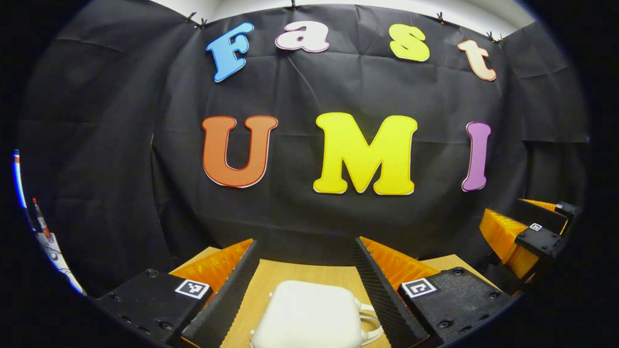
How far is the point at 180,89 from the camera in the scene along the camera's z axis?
24.23 inches

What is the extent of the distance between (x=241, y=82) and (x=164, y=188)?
1.912 ft

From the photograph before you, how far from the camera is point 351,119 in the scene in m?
0.585

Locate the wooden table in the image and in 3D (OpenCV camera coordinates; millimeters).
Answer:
(311,273), at (8, 398, 594)

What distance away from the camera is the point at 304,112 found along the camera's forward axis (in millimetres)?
603

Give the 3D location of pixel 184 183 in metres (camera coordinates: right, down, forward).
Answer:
(-0.493, 0.054, 0.642)

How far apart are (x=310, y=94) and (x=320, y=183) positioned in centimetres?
34.1

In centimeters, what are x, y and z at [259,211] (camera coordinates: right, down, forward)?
(-17.4, 15.1, 64.4)

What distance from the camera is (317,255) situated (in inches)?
25.36

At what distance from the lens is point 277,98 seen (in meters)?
0.614

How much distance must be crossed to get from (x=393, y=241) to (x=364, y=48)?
825 millimetres

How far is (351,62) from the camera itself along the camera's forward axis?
56.9 centimetres

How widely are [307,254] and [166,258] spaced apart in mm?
635

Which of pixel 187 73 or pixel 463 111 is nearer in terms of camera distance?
pixel 463 111

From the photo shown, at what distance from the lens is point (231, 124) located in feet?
2.063

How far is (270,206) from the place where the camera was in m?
0.639

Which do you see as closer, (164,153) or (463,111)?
(463,111)

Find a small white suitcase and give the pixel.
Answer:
[309, 321]
